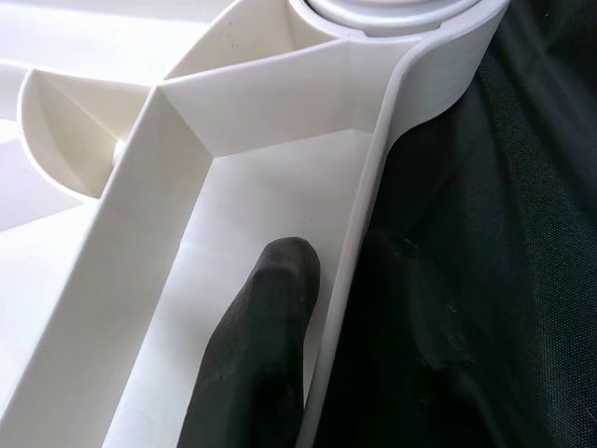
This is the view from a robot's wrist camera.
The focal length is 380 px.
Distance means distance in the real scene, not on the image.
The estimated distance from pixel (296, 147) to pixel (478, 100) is 71 millimeters.
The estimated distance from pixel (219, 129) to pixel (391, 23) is 62 millimeters.
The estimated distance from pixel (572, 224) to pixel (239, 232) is 101 millimeters.
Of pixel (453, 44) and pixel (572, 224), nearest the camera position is pixel (453, 44).
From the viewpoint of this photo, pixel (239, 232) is 123 millimeters away.
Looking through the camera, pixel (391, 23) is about 94 millimeters away.
